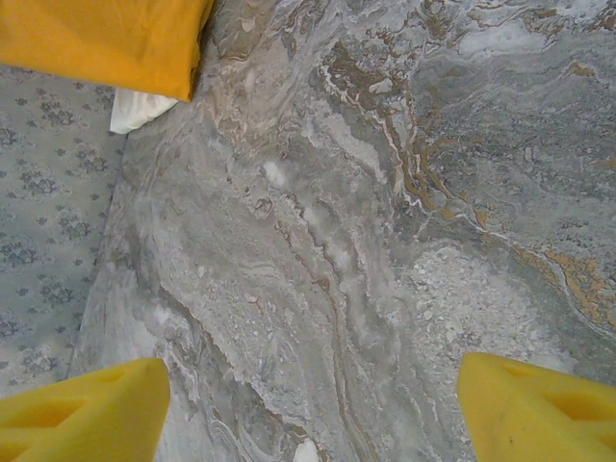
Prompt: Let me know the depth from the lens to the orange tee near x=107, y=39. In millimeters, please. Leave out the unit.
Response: 383

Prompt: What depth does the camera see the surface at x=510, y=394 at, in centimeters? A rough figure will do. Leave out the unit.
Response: 7

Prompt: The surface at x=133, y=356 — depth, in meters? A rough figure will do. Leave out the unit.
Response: 0.40

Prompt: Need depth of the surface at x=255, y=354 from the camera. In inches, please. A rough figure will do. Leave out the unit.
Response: 10

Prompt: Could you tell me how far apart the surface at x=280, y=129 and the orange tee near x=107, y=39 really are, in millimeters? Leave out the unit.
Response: 249

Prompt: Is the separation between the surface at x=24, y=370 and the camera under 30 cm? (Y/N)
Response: N

